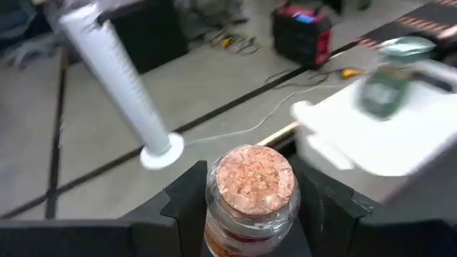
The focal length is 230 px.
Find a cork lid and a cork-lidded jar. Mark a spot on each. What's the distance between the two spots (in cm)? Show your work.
Cork lid: pixel (254, 177), depth ≈ 8.8 cm
Cork-lidded jar: pixel (253, 191), depth ≈ 8.5 cm
Difference across the image ≈ 0.5 cm
Depth difference = 8.8 − 8.5 = 0.3 cm
Total distance = √(difference across the image² + depth difference²) = √(0.5² + 0.3²) = 0.6 cm
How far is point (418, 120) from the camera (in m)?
0.324
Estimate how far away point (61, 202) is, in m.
1.421
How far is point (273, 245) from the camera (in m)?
0.092
